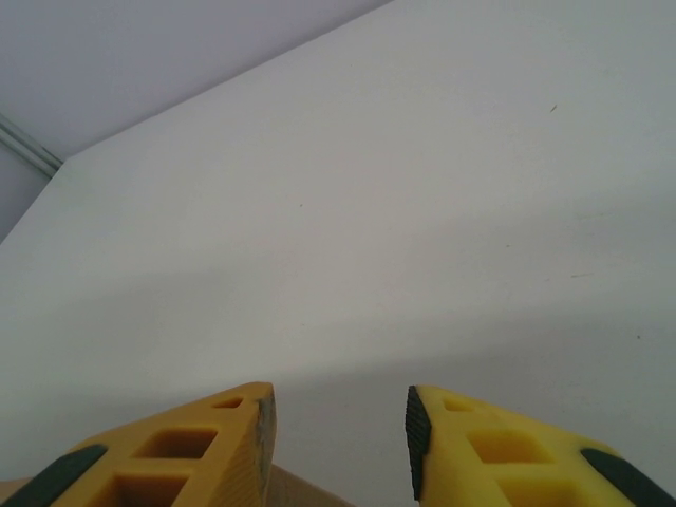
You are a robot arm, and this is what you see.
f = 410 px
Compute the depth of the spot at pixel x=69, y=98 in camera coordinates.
It's 63.6 cm away.

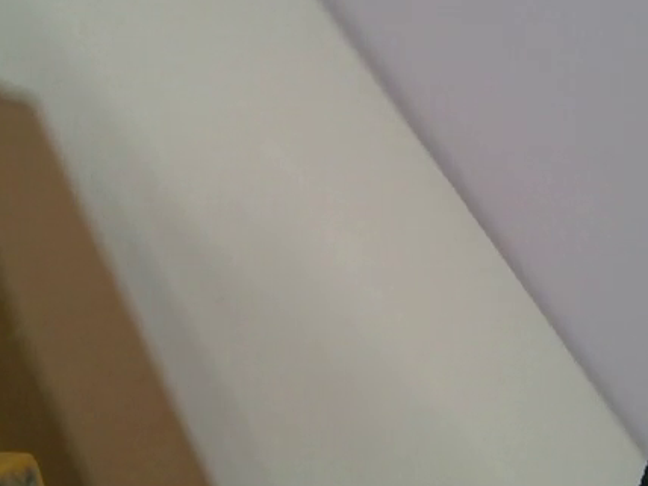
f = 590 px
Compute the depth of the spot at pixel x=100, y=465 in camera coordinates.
It's 15.4 cm away.

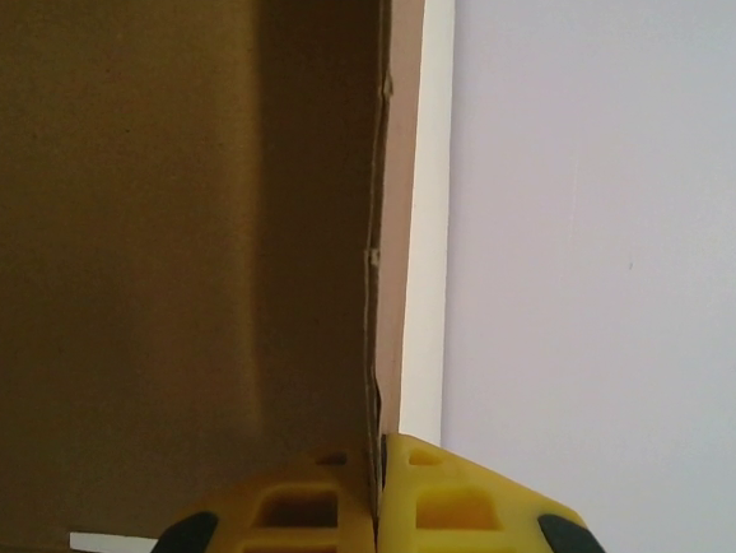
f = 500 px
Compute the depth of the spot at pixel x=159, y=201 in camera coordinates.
It's 12.5 cm away.

